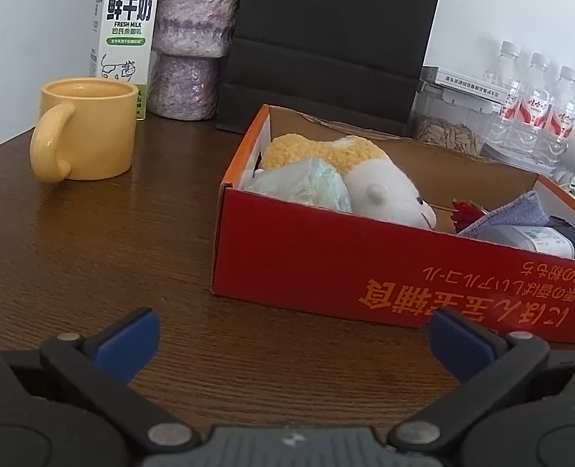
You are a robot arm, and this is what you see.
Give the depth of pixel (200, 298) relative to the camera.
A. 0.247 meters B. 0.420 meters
A. 0.247 meters
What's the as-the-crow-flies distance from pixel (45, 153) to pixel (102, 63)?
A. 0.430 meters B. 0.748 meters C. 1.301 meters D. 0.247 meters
D. 0.247 meters
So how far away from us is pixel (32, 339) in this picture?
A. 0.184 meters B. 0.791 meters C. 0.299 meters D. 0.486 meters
A. 0.184 meters
